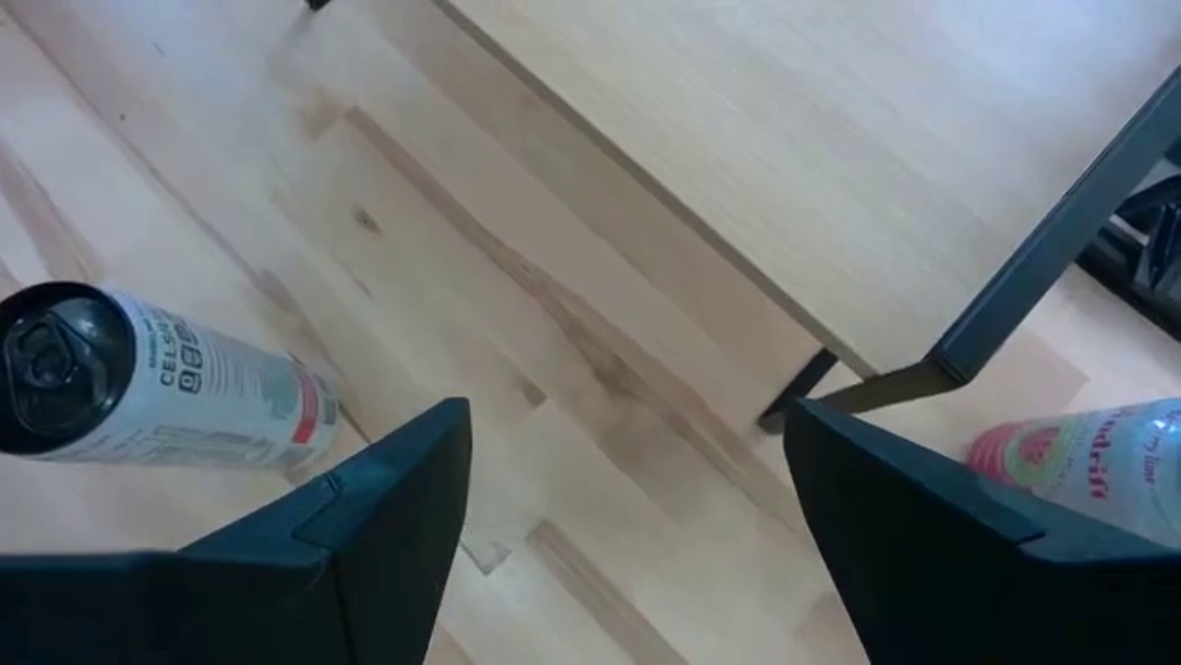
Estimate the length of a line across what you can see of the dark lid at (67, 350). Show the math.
Physical size ≈ 5.1 cm
Edges: (67, 283), (67, 444)
Size in the image = 444 − 283 = 161 px
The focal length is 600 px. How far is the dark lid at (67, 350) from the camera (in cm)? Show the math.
Distance from the camera = focal length × physical size ÷ size in the image = 600 × 5.1 ÷ 161 = 19.0 cm
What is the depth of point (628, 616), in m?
0.306
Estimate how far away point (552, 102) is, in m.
0.223
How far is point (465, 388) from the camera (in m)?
0.337
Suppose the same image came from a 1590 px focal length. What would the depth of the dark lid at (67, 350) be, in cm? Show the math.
Distance from the camera = focal length × physical size ÷ size in the image = 1590 × 5.1 ÷ 161 = 50.4 cm
